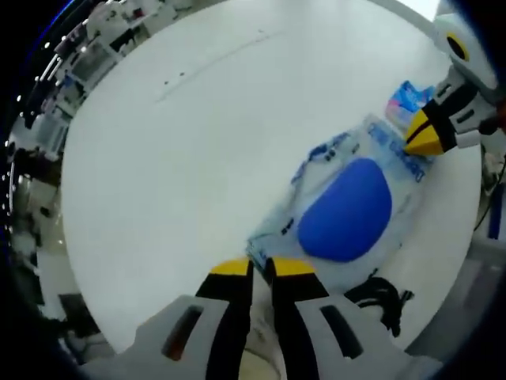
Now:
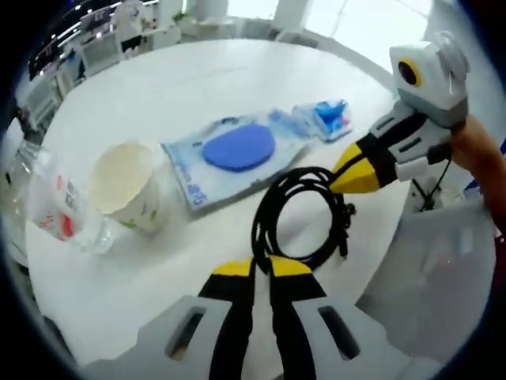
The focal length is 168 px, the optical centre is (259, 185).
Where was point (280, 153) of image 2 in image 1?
[396, 213]
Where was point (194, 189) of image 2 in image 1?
hidden
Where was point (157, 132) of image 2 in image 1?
[205, 193]
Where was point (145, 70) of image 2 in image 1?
[145, 67]
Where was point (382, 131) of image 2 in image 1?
moved
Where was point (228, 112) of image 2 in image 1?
[307, 129]
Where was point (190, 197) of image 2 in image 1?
hidden
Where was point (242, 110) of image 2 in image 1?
[326, 120]
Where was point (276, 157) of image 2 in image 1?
[393, 222]
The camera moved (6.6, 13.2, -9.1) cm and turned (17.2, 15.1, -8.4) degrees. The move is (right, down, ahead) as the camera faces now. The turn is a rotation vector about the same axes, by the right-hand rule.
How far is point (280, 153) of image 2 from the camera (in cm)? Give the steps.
Same point in image 1: (396, 213)
Lens distortion: too large to triangulate
Depth ~ 23.2 cm
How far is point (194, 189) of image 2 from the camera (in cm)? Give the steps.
Same point in image 1: hidden, so can't triangulate
Depth ~ 17.8 cm
